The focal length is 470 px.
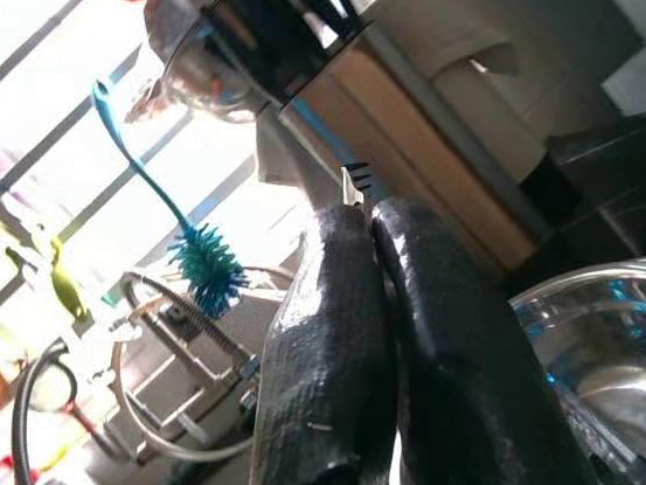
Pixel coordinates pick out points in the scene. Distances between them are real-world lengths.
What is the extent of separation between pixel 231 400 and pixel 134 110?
1.206 feet

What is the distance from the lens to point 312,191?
0.454m

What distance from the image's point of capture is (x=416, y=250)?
7.1cm

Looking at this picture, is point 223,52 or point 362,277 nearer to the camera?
point 362,277

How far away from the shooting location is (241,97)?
1.585ft

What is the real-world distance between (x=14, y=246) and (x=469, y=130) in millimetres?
577

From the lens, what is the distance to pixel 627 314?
0.189 m

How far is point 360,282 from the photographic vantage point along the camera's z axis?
0.215 ft

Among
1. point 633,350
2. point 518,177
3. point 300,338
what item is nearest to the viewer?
point 300,338

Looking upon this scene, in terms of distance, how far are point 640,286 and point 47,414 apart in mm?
733

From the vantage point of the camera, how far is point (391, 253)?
0.245 ft

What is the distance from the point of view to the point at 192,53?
1.447ft

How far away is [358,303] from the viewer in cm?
6.2

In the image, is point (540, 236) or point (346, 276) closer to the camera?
point (346, 276)

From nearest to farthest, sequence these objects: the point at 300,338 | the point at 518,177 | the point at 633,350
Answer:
the point at 300,338
the point at 633,350
the point at 518,177

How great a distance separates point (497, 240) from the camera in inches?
13.66

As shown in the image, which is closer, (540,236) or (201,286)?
(540,236)

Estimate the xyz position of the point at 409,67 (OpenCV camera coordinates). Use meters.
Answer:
(0.065, -0.131, 0.344)

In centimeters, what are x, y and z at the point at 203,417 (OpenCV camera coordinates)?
(-14.8, 21.9, 59.0)

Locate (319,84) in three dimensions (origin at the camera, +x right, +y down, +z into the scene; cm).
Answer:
(-0.2, -12.0, 35.3)

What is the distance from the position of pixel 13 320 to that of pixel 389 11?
0.631m

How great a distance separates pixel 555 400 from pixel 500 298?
16 mm

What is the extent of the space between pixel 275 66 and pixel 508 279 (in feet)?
0.819
